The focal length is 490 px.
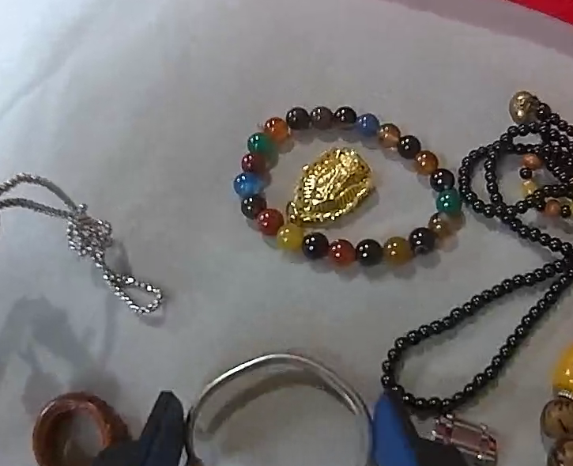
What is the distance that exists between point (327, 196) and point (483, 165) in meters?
0.053

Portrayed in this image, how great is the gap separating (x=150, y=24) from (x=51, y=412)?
0.535 ft

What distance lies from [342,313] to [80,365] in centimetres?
8.2

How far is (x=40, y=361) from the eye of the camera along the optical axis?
5.43 inches

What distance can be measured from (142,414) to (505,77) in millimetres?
169

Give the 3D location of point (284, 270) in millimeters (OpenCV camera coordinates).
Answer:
(-1, 11, 141)

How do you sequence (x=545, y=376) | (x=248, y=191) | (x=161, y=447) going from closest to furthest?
(x=161, y=447)
(x=545, y=376)
(x=248, y=191)

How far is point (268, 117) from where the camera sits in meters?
0.165

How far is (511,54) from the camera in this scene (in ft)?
0.545

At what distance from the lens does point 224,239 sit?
5.82 inches

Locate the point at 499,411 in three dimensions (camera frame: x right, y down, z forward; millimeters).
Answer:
(58, 47, 116)

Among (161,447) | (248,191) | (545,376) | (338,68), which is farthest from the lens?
(338,68)

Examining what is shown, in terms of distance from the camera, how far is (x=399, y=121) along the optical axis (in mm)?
158

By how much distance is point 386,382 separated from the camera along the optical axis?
12.2cm

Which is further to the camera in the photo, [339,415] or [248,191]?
[248,191]

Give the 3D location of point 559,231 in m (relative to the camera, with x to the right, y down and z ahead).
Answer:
(0.086, -0.002, 0.135)

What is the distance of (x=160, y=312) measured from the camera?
0.140 m

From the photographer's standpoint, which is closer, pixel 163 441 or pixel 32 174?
pixel 163 441

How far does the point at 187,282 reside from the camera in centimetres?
14.3

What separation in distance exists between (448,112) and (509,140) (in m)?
0.024

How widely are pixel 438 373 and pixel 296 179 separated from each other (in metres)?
0.072

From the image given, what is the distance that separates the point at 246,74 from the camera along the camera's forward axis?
175 mm

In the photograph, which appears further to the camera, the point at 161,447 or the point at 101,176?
the point at 101,176
